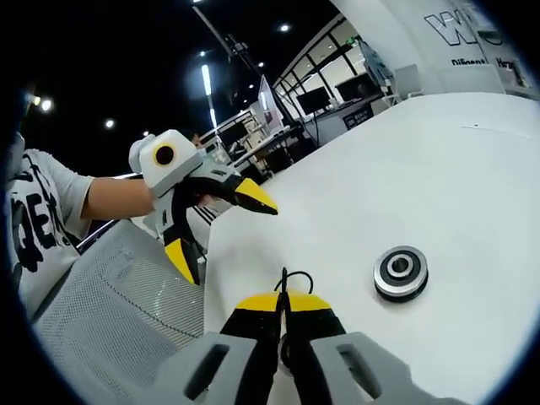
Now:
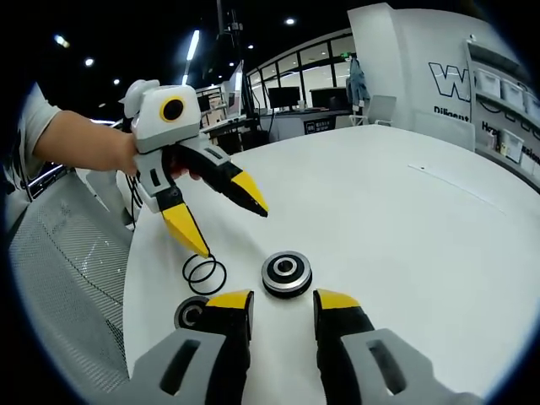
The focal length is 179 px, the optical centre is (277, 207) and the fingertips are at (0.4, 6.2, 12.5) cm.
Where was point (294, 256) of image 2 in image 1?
[408, 252]
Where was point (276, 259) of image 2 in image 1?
[389, 257]
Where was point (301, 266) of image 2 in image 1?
[417, 263]
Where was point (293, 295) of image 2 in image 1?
[409, 298]
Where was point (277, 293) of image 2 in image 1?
[394, 298]
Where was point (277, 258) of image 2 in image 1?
[390, 256]
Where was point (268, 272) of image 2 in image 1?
[382, 275]
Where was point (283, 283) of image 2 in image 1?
[399, 285]
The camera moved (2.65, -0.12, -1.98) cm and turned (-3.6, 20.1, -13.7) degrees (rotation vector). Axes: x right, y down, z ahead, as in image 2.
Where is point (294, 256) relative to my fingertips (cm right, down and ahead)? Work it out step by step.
Match in image 1: (408, 252)
Lens distortion: too large to triangulate
Estimated depth ≈ 15.2 cm
Right of the camera = (x − centre x) × depth / focal length = (294 − 277) × 15.2 / 179 = 1.4 cm
Down from the camera = (y − centre y) × depth / focal length = (256 − 207) × 15.2 / 179 = 4.2 cm
Offset = (right, down, depth) − fingertips = (1.4, 4.2, 15.2) − (0.4, 6.2, 12.5) = (1.0, -2.0, 2.7) cm
Between the fingers? no
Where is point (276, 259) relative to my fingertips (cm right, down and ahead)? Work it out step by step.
Match in image 1: (389, 257)
Lens distortion: too large to triangulate
Estimated depth ≈ 15.3 cm
Right of the camera = (x − centre x) × depth / focal length = (276 − 277) × 15.3 / 179 = -0.1 cm
Down from the camera = (y − centre y) × depth / focal length = (259 − 207) × 15.3 / 179 = 4.4 cm
Offset = (right, down, depth) − fingertips = (-0.1, 4.4, 15.3) − (0.4, 6.2, 12.5) = (-0.5, -1.8, 2.8) cm
Between the fingers? no
